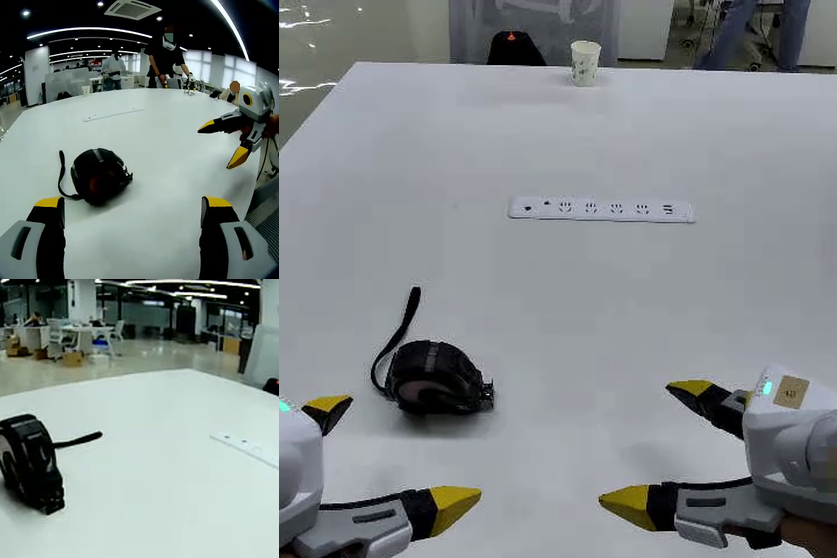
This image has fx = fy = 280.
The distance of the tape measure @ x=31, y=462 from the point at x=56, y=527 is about 0.070 m.
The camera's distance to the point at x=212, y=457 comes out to 0.425 m.
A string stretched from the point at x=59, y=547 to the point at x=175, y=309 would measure 6.274 m.
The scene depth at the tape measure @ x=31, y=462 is 0.263 m.
